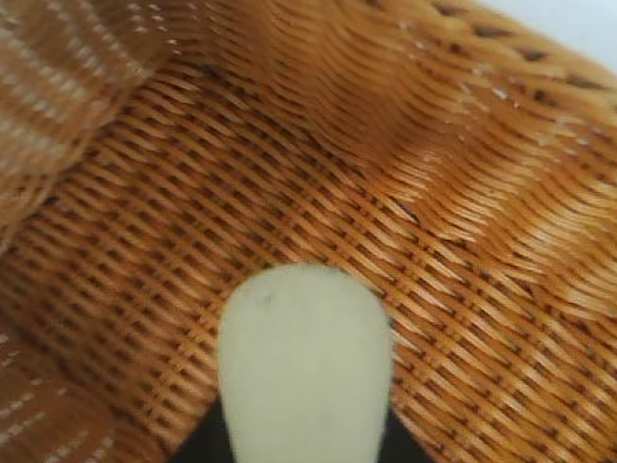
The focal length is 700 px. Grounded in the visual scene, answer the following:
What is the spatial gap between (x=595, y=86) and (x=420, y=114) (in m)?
0.053

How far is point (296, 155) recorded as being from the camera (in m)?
0.268

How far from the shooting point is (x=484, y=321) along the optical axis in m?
0.253

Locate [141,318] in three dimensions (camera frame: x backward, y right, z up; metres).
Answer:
(-0.256, -0.061, -0.032)

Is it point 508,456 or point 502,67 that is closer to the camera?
point 502,67

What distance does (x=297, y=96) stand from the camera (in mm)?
255

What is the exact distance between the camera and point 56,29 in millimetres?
228

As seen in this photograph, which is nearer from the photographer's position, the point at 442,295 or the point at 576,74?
the point at 576,74

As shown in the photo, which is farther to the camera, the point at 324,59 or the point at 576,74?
the point at 324,59

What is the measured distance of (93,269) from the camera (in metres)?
0.260

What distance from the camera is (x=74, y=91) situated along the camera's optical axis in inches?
9.85

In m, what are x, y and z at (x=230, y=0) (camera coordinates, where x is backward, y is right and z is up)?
(-0.233, -0.026, 0.076)

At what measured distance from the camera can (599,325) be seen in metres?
0.250

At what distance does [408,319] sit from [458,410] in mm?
36

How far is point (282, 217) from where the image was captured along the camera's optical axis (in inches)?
10.41

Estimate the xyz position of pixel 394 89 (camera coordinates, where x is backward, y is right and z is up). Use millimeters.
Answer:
(-217, 27, 44)

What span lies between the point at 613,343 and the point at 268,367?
201 millimetres

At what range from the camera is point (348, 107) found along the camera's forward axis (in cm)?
24.0

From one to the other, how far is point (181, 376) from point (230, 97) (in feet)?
0.352

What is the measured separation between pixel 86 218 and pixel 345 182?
0.099m

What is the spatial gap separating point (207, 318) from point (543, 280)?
120mm
